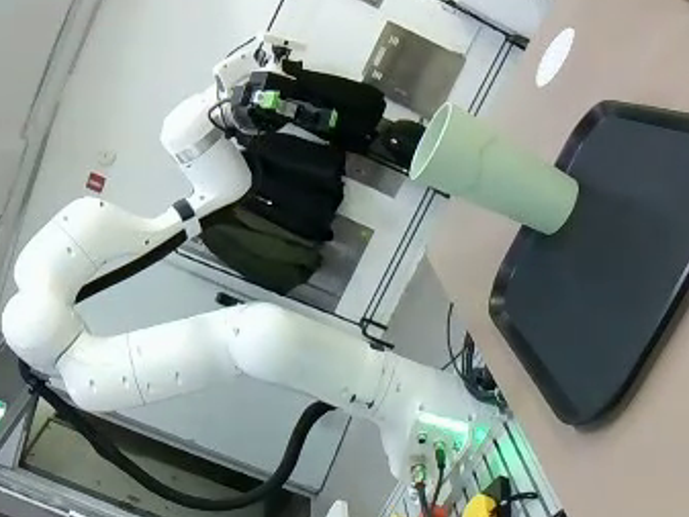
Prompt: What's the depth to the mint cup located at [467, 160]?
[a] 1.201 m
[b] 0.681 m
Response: [b] 0.681 m

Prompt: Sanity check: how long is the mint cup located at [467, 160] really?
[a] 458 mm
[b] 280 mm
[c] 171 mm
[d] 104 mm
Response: [c] 171 mm

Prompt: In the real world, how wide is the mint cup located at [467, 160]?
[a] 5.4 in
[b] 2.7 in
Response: [b] 2.7 in

